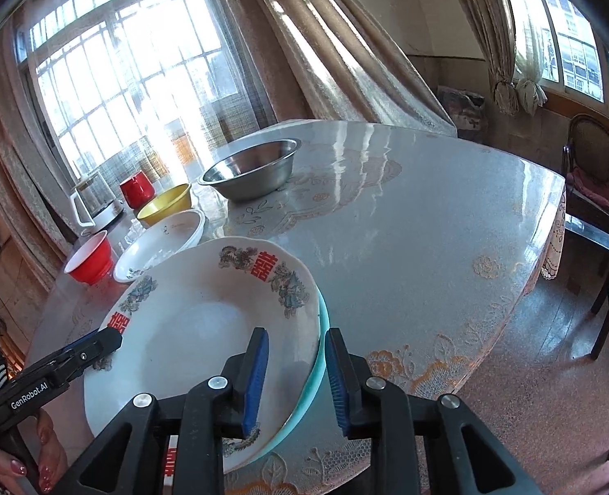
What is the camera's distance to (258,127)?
1131 mm

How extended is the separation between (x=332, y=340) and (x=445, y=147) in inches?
16.82

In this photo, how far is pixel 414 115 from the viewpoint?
1.160 metres

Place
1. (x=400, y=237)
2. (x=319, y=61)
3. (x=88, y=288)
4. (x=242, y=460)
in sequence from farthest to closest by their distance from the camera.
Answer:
(x=319, y=61) → (x=88, y=288) → (x=400, y=237) → (x=242, y=460)

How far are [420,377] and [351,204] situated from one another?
0.210 metres

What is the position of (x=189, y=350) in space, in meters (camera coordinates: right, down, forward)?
(-0.089, 0.078, 0.168)

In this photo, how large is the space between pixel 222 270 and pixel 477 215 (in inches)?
10.16

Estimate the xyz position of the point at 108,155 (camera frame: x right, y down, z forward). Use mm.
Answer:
(-1105, -559, 1049)

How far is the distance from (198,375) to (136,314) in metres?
0.090

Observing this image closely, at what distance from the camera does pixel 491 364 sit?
4.42 inches

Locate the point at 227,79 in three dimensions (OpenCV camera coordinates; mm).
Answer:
(-359, -819, 974)

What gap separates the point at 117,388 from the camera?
0.126 meters

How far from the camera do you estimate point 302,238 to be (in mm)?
260

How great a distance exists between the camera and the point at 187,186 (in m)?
0.422

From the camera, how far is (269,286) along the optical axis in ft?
0.561

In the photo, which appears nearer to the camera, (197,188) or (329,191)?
(329,191)

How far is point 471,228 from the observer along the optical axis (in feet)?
0.684

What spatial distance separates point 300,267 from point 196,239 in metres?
0.171

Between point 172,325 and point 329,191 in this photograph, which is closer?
point 172,325

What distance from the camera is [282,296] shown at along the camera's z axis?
6.22 inches

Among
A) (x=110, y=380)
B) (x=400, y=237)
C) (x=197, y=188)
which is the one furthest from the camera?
(x=197, y=188)

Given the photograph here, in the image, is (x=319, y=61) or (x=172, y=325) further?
(x=319, y=61)

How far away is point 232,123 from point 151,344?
1.156m
